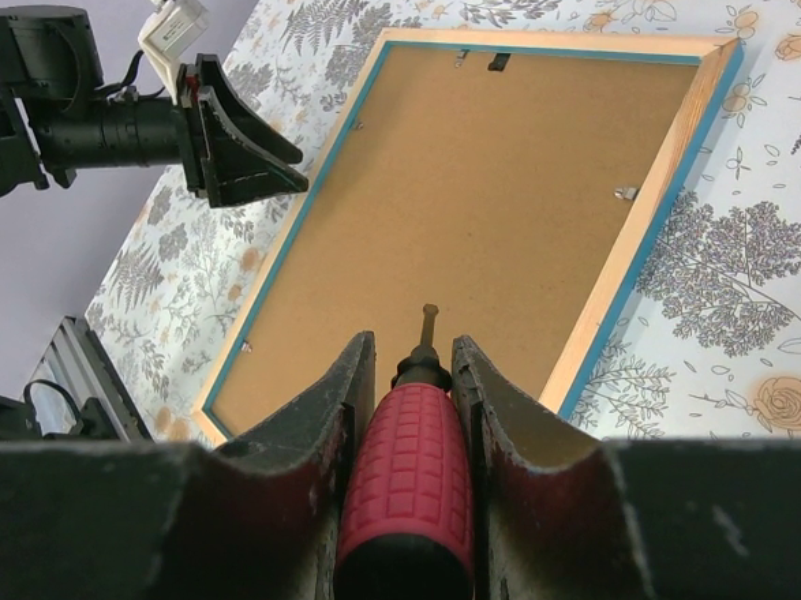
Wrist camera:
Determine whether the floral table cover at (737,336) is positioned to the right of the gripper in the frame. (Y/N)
Y
